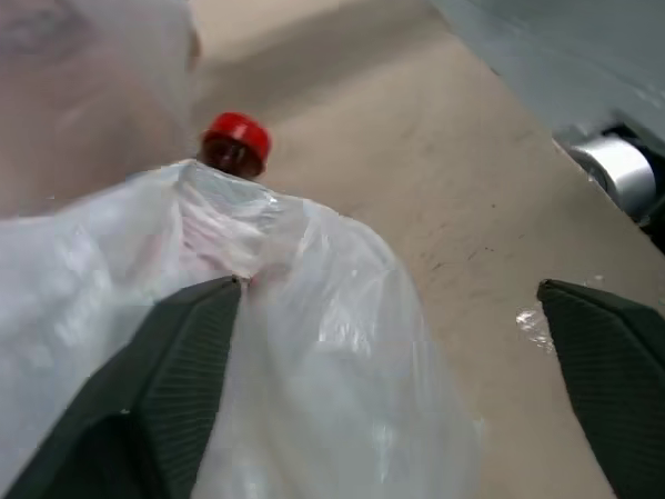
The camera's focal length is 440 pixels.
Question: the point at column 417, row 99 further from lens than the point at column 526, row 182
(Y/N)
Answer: Y

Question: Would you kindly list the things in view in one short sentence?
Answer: In view are translucent plastic bags, a bottle with a red cap, a shiny silvery cylindrical part, a beige surface and two dark gripper fingers.

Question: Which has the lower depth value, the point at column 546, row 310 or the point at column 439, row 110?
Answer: the point at column 546, row 310

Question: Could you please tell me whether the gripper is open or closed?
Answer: It is open.

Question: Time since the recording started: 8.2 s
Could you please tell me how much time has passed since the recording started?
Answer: 8.2 s

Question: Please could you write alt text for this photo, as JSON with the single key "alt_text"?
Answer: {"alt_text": "A wrist-camera view of whitish translucent plastic bags and a red-capped bottle on a beige surface, with dark gripper fingers at the edges."}

